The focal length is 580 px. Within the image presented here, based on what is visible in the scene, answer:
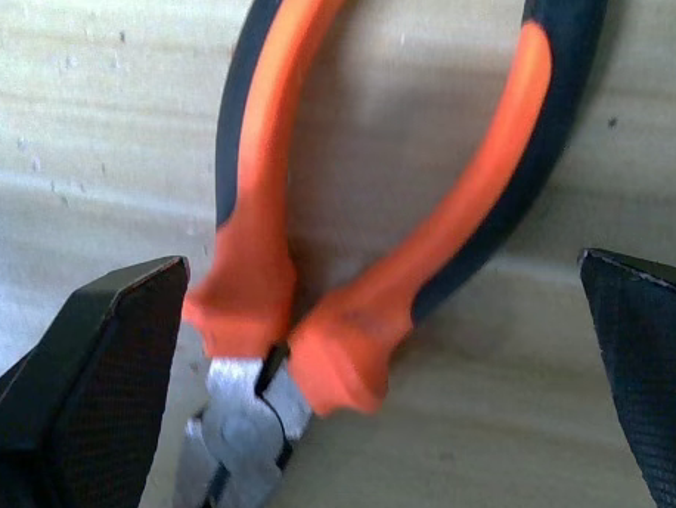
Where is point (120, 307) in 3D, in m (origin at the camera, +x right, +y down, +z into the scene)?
(-0.028, 0.007, 0.074)

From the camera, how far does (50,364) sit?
0.214ft

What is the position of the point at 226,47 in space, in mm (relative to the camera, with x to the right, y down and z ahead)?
(-22, -41, 114)

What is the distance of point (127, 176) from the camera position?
125 millimetres

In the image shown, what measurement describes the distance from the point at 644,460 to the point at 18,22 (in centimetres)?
14.6

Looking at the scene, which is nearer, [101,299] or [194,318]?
[101,299]

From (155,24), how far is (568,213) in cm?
9.0

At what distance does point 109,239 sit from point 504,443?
0.094 meters

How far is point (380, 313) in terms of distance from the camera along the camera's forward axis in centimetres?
10.7

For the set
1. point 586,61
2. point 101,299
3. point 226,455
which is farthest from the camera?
point 226,455

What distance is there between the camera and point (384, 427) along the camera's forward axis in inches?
4.82

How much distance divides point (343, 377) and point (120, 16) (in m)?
0.086

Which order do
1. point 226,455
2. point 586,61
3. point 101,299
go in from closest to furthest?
point 101,299
point 586,61
point 226,455

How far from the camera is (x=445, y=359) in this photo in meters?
0.117

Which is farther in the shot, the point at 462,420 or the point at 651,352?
the point at 462,420

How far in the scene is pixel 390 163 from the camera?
0.113 m

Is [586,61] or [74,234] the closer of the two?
[586,61]

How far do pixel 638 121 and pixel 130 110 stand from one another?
0.100 m

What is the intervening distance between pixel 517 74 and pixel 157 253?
81 mm

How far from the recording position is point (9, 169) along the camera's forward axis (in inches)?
5.21

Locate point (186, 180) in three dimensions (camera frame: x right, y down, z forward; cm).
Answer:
(-3.2, -1.6, 12.1)

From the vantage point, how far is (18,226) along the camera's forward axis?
0.441 ft

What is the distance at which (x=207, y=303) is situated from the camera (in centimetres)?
11.2
